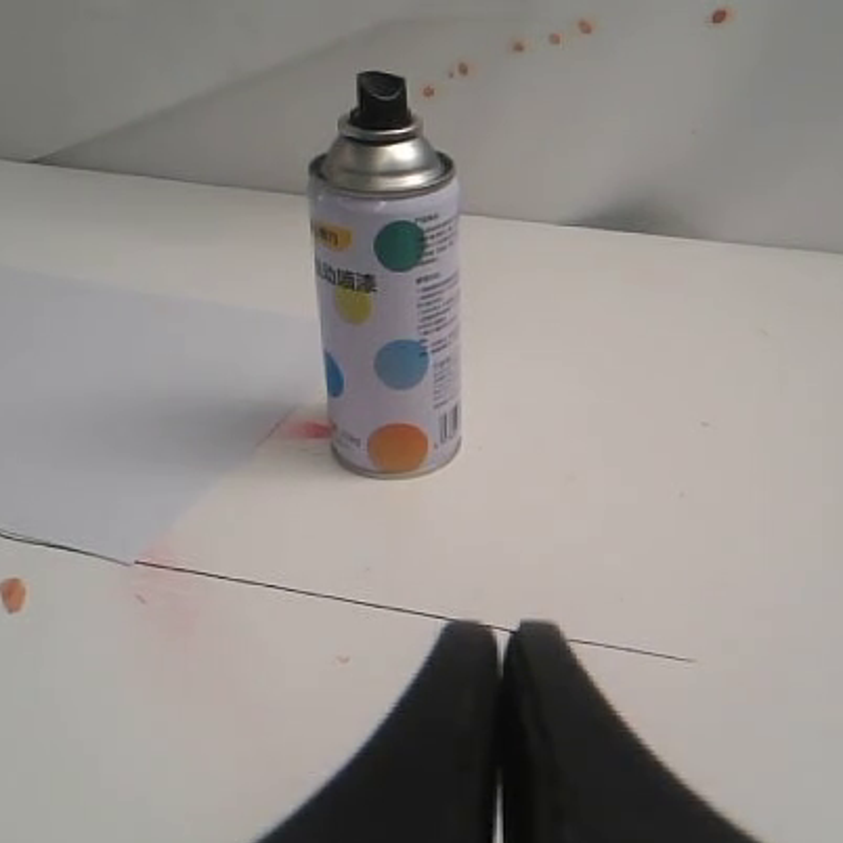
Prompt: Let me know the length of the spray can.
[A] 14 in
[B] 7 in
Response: [B] 7 in

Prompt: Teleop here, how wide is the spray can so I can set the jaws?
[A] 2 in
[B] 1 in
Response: [A] 2 in

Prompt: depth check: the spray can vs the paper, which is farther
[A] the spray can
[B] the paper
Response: [B] the paper

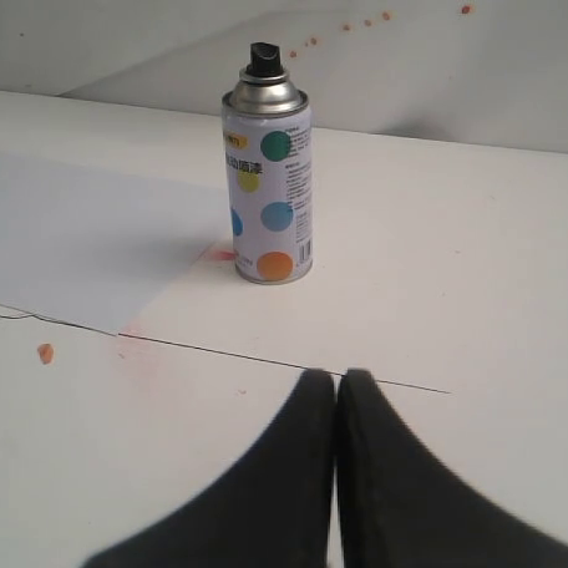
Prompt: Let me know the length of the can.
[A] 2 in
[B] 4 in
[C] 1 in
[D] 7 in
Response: [D] 7 in

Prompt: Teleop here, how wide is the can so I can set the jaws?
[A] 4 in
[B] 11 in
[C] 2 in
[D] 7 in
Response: [C] 2 in

